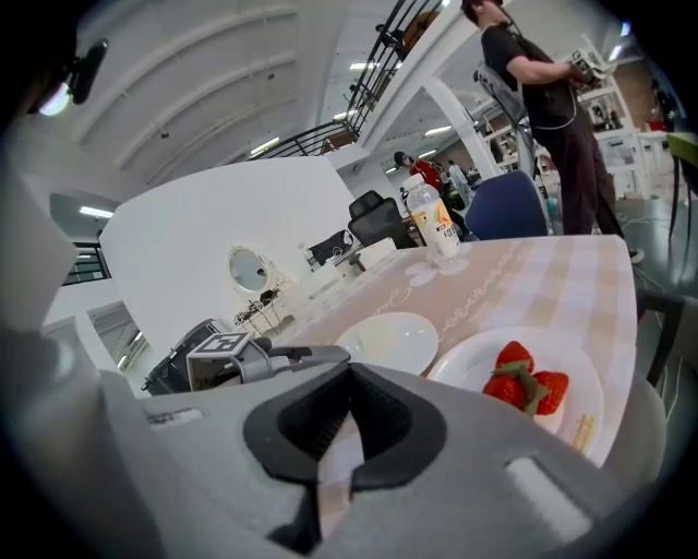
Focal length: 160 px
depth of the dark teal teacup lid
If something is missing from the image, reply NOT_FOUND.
NOT_FOUND
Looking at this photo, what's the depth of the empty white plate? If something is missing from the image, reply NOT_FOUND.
Approx. 0.24 m
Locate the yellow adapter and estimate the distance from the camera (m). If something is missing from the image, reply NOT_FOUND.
NOT_FOUND
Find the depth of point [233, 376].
Approx. 0.13 m
